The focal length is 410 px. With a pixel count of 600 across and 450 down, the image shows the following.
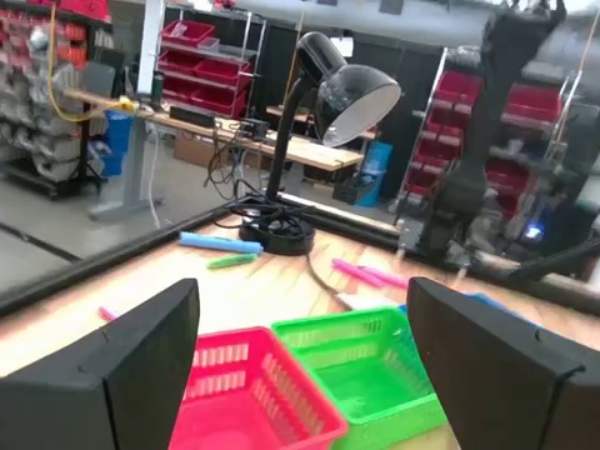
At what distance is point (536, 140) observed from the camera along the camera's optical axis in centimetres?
433.4

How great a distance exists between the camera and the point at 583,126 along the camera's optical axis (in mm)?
4066

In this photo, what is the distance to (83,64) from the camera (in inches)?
101.67

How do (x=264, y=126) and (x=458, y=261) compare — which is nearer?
(x=458, y=261)

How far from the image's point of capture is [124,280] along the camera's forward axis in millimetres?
452

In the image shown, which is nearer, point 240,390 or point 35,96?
point 240,390

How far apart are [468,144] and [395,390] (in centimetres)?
45.5

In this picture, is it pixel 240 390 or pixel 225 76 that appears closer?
pixel 240 390

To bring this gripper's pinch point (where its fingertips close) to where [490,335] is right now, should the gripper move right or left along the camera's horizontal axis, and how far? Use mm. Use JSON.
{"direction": "right", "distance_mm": 33}

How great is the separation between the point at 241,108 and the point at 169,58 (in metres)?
1.203

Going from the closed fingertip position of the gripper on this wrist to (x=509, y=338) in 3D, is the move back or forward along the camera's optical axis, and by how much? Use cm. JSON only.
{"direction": "back", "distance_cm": 3.6}

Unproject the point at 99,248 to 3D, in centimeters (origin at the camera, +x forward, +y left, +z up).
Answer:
(231.7, 119.4, -13.8)

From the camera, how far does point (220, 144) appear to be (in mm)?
2180

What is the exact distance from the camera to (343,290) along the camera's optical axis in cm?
56.7

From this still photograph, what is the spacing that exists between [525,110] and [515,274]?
4.308m

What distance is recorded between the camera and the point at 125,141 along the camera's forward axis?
3.460 m

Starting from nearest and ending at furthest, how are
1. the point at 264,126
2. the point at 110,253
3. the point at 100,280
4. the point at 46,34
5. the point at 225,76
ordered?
the point at 100,280 → the point at 110,253 → the point at 264,126 → the point at 46,34 → the point at 225,76

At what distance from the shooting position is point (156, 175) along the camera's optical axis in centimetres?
389.7

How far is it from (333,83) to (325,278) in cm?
27.5

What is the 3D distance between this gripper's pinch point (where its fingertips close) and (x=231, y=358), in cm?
23.5

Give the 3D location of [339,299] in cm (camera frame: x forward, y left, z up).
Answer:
(53.4, -5.0, -9.7)

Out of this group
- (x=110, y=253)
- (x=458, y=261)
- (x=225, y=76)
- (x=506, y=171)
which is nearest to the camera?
(x=110, y=253)

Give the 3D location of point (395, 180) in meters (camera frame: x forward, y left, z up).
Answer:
(5.007, -1.145, 0.536)

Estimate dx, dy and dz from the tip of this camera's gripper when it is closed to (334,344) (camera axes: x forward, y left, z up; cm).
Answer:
(27.6, -3.0, -9.3)

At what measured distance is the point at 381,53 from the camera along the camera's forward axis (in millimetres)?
4889

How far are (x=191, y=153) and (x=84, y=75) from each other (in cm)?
197.4

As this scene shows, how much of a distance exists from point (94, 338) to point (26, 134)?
338.9 centimetres
